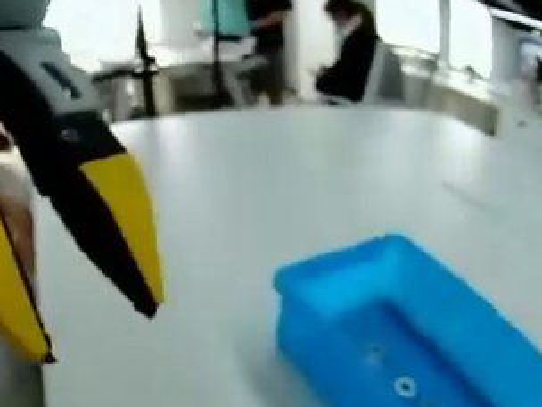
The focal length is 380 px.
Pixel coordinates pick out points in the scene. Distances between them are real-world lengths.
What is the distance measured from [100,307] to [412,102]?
183.3 centimetres

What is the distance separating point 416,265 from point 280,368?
0.412 feet

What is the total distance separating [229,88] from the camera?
8.076 feet

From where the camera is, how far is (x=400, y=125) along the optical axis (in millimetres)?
875

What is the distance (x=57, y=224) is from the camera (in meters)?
0.353

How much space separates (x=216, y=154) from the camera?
56.4 cm

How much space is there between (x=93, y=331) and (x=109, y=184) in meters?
0.174

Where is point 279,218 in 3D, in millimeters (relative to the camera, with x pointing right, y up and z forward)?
(8, -16, 397)

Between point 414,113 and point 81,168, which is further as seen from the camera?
point 414,113

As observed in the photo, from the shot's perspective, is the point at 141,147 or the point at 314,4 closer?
the point at 141,147

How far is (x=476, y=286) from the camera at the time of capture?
330 millimetres

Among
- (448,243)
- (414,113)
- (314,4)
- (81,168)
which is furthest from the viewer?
(314,4)

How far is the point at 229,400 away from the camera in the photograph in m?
0.195

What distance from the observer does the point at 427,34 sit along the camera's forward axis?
4662 millimetres

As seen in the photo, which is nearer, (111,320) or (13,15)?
(13,15)

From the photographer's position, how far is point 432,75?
1.725 m

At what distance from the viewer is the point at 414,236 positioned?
1.309ft

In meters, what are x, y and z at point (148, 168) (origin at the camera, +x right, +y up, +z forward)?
(-0.165, 0.051, 0.503)

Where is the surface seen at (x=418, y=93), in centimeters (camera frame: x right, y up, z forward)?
(75.7, 56.1, 175.1)

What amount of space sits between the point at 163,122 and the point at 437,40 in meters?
5.377

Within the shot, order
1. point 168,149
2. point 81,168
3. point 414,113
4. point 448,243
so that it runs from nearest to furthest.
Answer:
point 81,168, point 448,243, point 168,149, point 414,113

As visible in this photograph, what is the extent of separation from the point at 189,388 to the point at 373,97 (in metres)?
1.618

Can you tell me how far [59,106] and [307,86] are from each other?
4.156 meters
